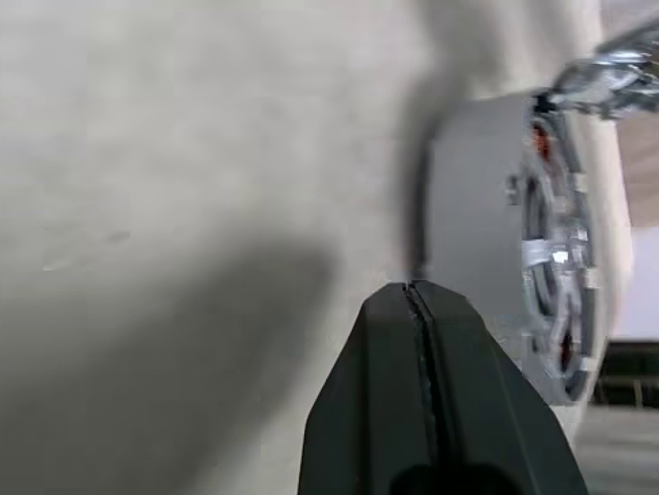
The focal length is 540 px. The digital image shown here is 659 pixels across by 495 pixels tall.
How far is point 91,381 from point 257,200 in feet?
0.135

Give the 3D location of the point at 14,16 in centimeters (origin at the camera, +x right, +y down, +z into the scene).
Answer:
(-3.8, -2.8, 6.5)

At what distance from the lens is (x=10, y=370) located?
0.062 metres

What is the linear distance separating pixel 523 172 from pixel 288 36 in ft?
0.234

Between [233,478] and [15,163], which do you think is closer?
[15,163]

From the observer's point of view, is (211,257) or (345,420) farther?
(211,257)

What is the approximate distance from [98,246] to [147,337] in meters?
0.014

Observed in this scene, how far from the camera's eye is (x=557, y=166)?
0.181 metres

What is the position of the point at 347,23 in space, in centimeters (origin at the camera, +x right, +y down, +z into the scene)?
(0.4, -5.3, 12.7)

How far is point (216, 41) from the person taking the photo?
9.3 centimetres

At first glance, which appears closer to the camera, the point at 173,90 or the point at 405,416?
the point at 405,416

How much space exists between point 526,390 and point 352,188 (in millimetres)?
66

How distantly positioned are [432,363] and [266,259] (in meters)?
0.039

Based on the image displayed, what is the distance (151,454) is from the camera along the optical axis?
0.073m

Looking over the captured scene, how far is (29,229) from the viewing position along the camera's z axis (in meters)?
0.065

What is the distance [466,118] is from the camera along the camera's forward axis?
5.93 inches

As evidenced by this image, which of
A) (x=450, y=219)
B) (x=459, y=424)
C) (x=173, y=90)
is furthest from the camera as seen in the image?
(x=450, y=219)

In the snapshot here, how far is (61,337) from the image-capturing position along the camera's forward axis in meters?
0.066

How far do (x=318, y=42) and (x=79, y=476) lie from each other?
93 millimetres

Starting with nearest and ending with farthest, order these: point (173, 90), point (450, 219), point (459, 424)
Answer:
point (459, 424), point (173, 90), point (450, 219)

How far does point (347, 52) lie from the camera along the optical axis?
0.412ft

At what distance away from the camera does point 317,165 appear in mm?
112

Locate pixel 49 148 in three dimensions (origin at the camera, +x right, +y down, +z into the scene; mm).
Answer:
(-35, -12, 67)
